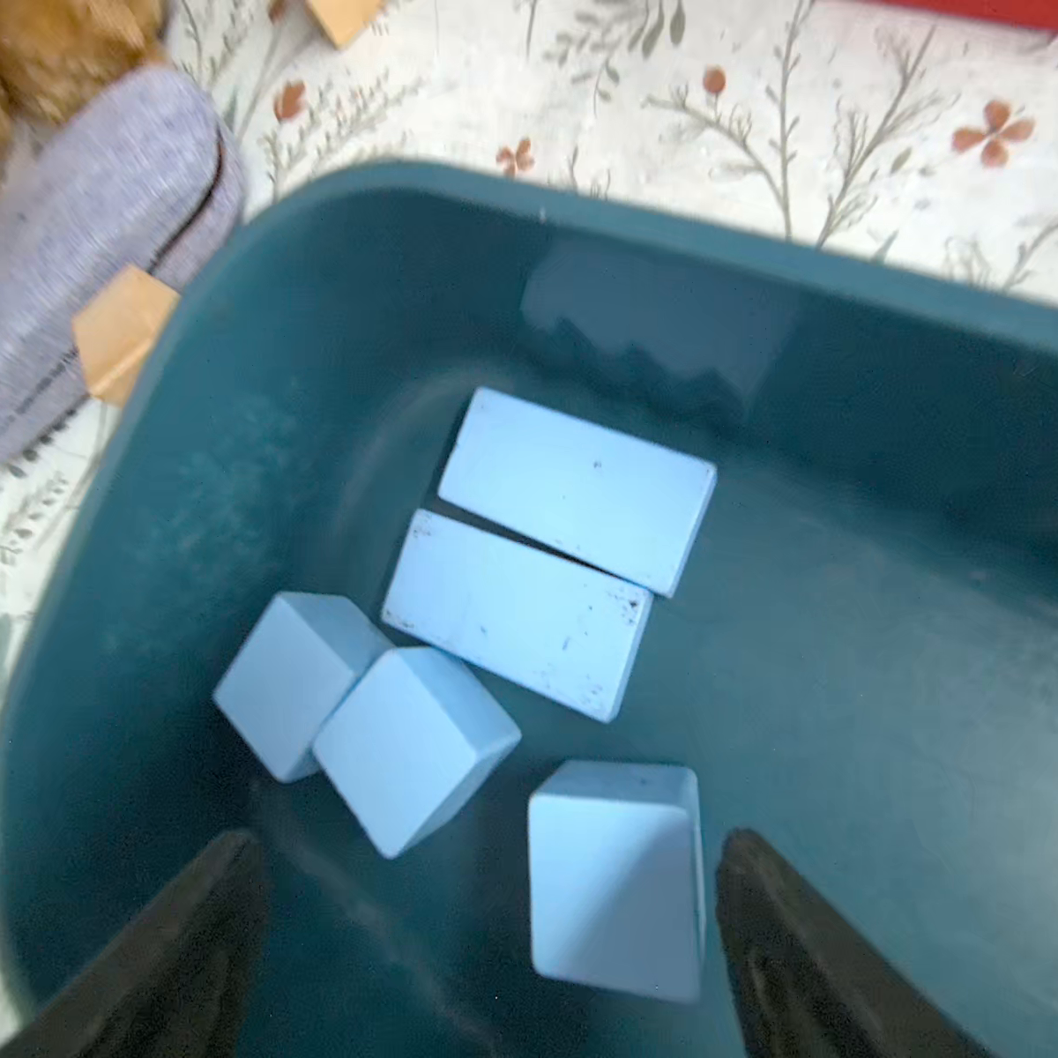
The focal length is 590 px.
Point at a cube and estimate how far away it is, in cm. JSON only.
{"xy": [612, 817], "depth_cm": 9.8}
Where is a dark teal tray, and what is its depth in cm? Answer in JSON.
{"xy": [1012, 659], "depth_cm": 10.8}
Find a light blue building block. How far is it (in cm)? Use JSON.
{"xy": [312, 648], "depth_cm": 12.9}
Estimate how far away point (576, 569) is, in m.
0.129
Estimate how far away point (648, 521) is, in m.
0.125
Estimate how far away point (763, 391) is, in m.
0.102
